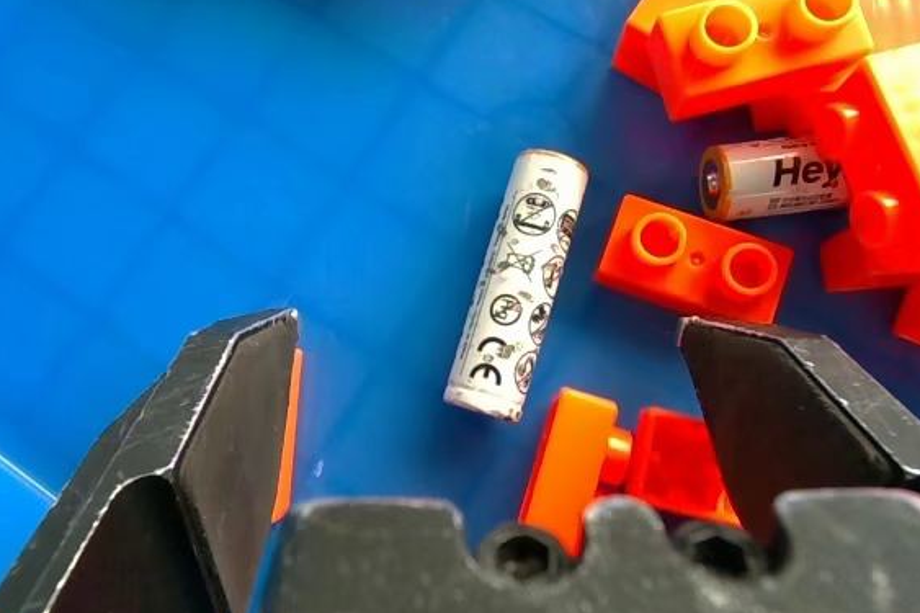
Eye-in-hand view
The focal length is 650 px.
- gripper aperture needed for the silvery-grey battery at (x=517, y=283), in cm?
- Maybe 1.4 cm.
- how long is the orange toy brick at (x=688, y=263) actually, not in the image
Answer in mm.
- It's about 32 mm long.
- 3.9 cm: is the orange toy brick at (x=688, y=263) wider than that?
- no
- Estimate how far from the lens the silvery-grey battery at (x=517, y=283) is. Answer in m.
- 0.116 m from the camera.
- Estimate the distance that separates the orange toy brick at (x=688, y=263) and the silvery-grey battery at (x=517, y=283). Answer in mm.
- My estimate is 32 mm.
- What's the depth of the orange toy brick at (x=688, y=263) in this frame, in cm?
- Roughly 11.8 cm.
